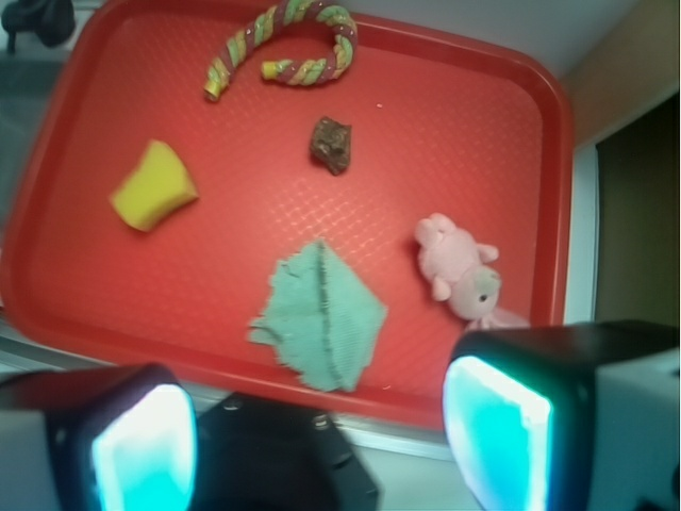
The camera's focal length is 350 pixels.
range the pink bunny seen at (452, 261) to the yellow sponge seen at (160, 186): 8.4 in
the teal cloth width, estimated: 3.7 in
straight-line distance the teal cloth seen at (322, 319) to the red tray seen at (462, 128): 8.1 in
